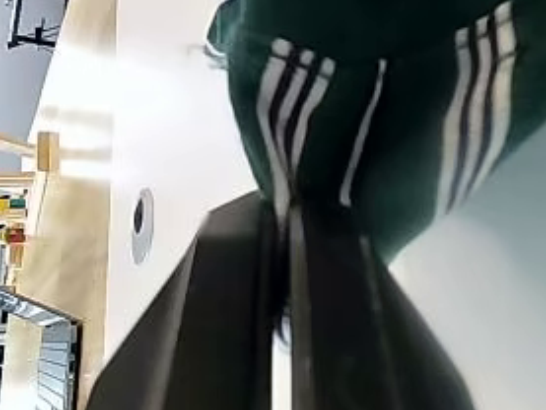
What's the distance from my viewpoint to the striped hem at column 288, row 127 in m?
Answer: 0.094 metres
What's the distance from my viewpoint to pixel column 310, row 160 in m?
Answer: 0.095 metres
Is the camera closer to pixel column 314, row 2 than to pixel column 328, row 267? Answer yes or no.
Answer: no
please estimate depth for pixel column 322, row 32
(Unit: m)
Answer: 0.093 metres
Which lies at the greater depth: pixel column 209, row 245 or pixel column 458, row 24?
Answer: pixel column 458, row 24
